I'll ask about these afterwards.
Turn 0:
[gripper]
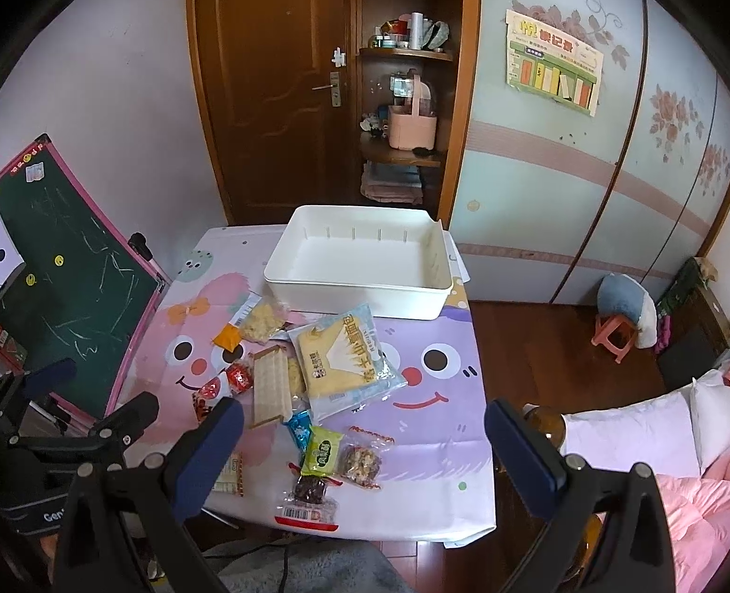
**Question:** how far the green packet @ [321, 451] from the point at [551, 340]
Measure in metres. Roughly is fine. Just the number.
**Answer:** 1.44

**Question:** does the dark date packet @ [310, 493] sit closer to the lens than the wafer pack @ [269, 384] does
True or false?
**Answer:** True.

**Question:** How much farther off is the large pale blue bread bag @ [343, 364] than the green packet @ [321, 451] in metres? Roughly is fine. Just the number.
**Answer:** 0.05

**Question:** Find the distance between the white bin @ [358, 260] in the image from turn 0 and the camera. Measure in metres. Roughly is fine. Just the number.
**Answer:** 0.62

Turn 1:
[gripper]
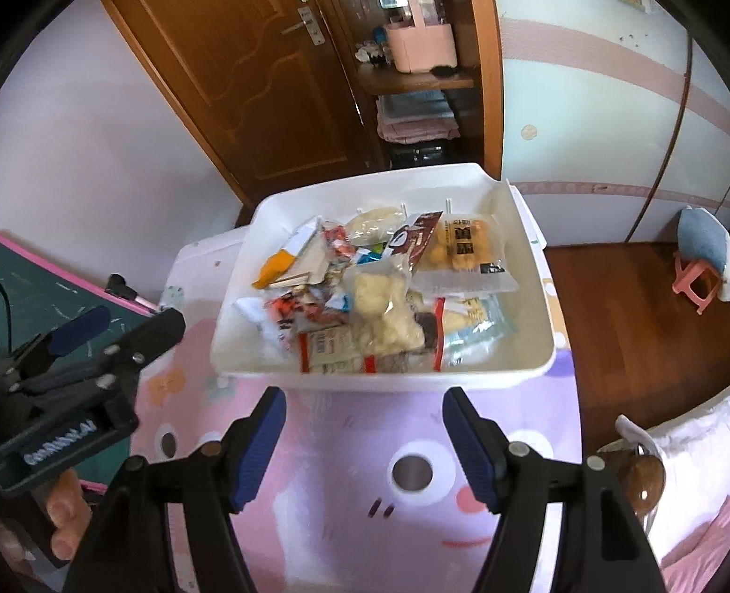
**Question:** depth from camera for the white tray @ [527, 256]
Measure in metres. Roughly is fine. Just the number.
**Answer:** 0.23

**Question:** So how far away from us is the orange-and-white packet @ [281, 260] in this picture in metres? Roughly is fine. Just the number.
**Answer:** 0.33

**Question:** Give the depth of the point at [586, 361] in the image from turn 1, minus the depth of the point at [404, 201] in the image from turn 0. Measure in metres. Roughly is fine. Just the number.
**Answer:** -0.48

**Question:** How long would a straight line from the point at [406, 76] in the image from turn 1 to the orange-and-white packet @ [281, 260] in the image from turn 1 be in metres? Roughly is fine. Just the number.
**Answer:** 0.68

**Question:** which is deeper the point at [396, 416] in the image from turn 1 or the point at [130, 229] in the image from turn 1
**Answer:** point at [130, 229] in the image from turn 1

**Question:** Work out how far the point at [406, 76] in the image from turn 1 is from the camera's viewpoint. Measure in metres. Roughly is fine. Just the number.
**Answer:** 0.62

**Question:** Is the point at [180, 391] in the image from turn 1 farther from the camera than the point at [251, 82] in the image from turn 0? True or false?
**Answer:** False.

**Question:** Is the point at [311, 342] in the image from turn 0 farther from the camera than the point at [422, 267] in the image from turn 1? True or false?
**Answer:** True.

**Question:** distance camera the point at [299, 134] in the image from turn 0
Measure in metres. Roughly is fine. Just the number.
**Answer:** 1.36

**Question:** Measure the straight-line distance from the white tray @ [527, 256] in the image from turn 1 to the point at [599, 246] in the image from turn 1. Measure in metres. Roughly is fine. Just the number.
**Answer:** 1.21

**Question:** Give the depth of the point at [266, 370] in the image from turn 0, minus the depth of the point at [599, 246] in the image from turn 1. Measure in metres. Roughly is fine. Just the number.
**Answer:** -0.59

